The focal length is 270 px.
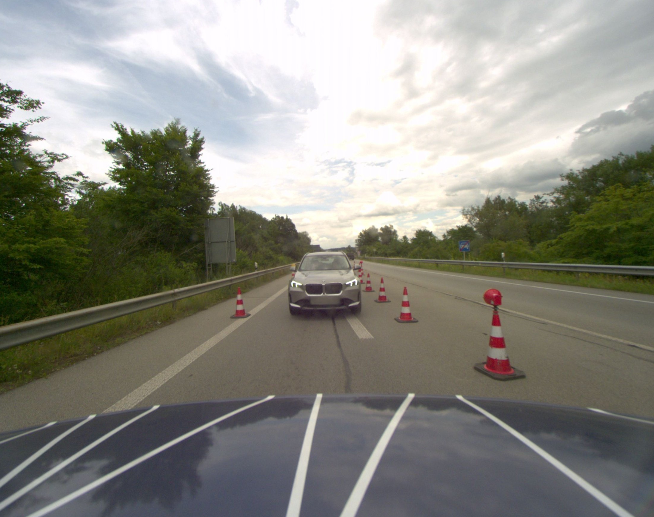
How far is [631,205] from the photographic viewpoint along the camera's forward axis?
13.7 meters

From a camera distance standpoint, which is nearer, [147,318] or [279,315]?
[147,318]

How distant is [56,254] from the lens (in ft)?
19.6

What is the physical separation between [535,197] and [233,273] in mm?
72073

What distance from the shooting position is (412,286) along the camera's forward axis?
1292 centimetres

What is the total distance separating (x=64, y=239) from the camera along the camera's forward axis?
247 inches

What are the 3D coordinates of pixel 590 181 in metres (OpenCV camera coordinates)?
(56.06, -16.44, 59.55)

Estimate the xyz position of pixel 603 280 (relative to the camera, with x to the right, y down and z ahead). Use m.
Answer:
(11.78, 0.92, 11.96)

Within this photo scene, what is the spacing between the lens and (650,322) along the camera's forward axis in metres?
5.94

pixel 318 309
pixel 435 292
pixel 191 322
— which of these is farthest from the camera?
pixel 435 292

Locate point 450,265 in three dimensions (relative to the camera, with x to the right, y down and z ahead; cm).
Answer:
(1058, 62, 2374)

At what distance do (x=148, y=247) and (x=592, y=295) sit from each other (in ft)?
64.8

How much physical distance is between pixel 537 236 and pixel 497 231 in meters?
17.3

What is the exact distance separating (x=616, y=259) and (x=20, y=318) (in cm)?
2265

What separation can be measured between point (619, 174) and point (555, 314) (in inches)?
2735

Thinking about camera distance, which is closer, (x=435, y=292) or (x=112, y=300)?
(x=112, y=300)

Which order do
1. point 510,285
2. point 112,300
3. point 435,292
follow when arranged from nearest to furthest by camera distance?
point 112,300, point 435,292, point 510,285

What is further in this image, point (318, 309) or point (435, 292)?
point (435, 292)

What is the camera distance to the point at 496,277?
15218 millimetres

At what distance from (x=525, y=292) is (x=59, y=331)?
1291cm

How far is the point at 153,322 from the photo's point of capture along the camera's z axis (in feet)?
21.5

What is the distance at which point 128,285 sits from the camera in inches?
354

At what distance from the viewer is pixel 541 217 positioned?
200 feet
